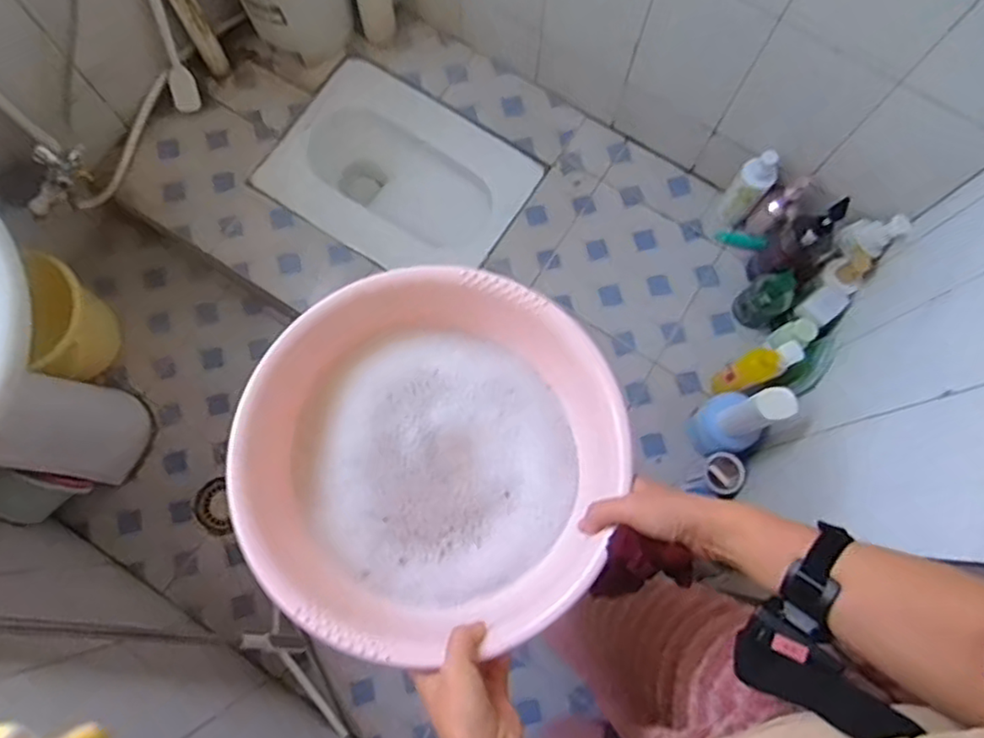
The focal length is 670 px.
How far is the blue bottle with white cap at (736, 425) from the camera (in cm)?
114.5
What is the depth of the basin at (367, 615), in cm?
63.4
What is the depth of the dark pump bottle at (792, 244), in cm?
122.5
